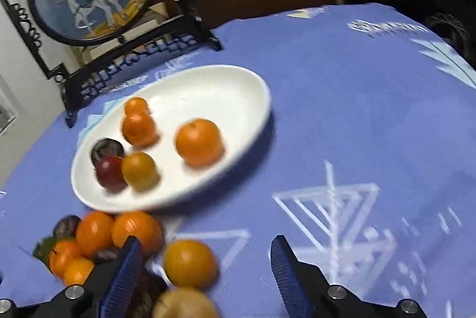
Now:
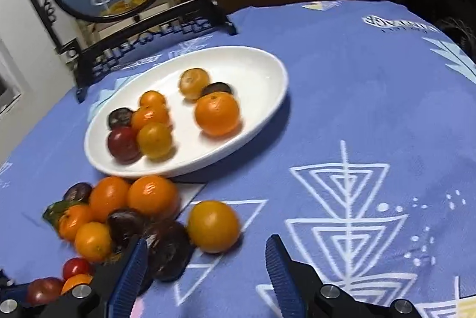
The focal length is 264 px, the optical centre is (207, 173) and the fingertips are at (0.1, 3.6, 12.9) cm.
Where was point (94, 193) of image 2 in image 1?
[80, 228]
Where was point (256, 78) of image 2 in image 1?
[238, 100]
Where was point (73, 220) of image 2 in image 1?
[61, 256]
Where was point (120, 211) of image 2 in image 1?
[104, 249]
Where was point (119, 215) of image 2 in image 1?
[103, 253]
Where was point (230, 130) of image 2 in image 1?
[211, 158]
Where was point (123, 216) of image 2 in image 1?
[106, 254]
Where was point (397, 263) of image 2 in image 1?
[384, 295]
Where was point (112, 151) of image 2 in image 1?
[97, 183]
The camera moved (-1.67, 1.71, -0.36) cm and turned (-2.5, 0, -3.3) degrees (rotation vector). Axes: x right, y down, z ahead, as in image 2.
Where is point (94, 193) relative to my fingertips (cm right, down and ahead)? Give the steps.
In image 1: (80, 228)
Lens distortion: too large to triangulate
Estimated depth ≈ 22.9 cm
Right of the camera ≈ -10.5 cm
Down from the camera ≈ 1.8 cm
Offset = (right, down, depth) - fingertips = (-10.5, 1.8, 22.9) - (0.1, 3.6, 12.9) = (-10.6, -1.8, 10.0) cm
Between the fingers? no
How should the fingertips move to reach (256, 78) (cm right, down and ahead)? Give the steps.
In image 1: (238, 100)
Lens distortion: too large to triangulate
Estimated depth ≈ 31.5 cm
Right of the camera ≈ 6.1 cm
Down from the camera ≈ -12.0 cm
Offset = (right, down, depth) - fingertips = (6.1, -12.0, 31.5) - (0.1, 3.6, 12.9) = (6.0, -15.6, 18.6) cm
Between the fingers? no
